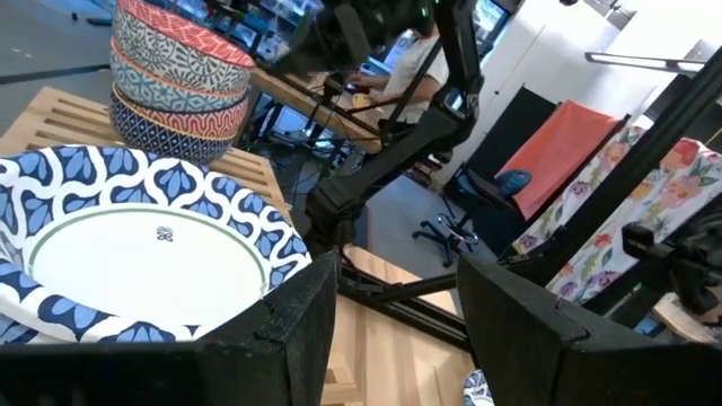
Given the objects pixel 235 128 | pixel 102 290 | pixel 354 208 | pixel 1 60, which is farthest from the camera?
pixel 1 60

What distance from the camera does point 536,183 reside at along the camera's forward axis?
11.657 ft

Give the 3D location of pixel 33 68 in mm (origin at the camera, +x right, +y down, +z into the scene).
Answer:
(-2417, -1008, 2633)

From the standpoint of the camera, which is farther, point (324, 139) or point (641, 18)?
point (641, 18)

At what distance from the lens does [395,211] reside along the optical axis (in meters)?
3.840

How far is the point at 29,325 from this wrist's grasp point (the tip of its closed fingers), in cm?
14.3

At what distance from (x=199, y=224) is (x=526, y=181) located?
3.684 meters

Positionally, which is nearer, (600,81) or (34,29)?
(34,29)

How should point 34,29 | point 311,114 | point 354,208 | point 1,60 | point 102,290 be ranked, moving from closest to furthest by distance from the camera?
point 102,290
point 354,208
point 311,114
point 1,60
point 34,29

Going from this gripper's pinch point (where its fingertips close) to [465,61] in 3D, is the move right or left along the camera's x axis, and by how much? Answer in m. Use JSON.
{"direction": "right", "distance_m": 0.135}

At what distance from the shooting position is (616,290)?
8.267 feet

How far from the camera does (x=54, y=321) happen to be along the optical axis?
5.47 inches

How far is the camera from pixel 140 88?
318mm

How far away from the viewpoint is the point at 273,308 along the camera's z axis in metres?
0.070

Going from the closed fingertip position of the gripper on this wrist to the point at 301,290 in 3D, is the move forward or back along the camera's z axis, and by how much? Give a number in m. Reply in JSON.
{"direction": "back", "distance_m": 0.031}

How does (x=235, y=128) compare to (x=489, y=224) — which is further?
(x=489, y=224)

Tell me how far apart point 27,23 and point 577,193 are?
5.142 metres

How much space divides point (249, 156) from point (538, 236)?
340.1 cm

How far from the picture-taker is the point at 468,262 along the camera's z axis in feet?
0.321

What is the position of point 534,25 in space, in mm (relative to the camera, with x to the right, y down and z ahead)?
(2162, -2316, 4621)

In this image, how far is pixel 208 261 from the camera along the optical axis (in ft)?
0.879

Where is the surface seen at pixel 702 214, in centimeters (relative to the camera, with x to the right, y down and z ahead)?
(207.3, 5.1, 221.8)

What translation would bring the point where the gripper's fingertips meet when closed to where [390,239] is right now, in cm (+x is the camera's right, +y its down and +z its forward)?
(21.5, 26.8, 306.8)

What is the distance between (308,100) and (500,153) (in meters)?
3.398

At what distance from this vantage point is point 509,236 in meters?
3.739

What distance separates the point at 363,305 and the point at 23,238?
53.7 centimetres

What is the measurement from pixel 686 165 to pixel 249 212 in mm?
3134
